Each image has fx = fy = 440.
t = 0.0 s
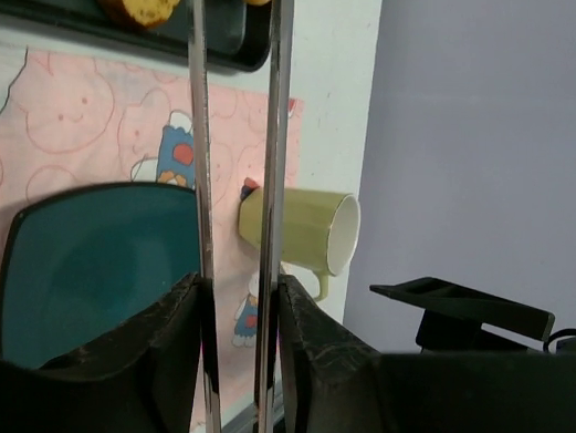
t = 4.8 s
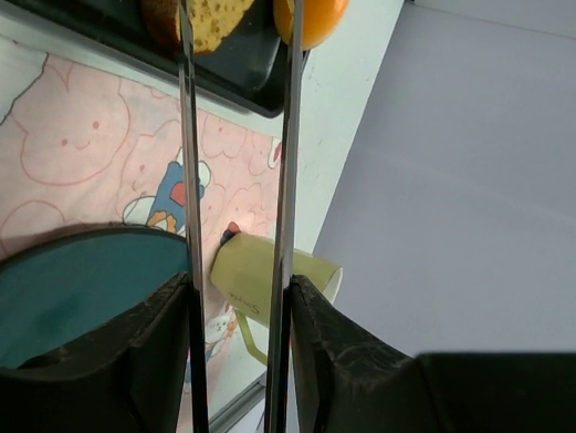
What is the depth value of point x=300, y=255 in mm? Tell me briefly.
The distance between the lens and point x=300, y=255 is 404 millimetres.
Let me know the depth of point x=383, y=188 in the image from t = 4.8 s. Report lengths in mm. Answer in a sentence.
The distance from the camera to point x=383, y=188 in the image from t = 4.8 s comes out to 777 millimetres.
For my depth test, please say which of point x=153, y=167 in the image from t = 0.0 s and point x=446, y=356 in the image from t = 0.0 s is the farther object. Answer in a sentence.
Out of point x=153, y=167 in the image from t = 0.0 s and point x=446, y=356 in the image from t = 0.0 s, the one further from the camera is point x=153, y=167 in the image from t = 0.0 s.
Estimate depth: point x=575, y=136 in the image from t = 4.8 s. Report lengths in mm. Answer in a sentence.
Point x=575, y=136 in the image from t = 4.8 s appears at a camera distance of 682 millimetres.
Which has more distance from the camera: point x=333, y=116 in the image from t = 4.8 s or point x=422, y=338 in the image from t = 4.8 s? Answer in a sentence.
Seen from the camera, of point x=422, y=338 in the image from t = 4.8 s and point x=333, y=116 in the image from t = 4.8 s the further one is point x=422, y=338 in the image from t = 4.8 s.
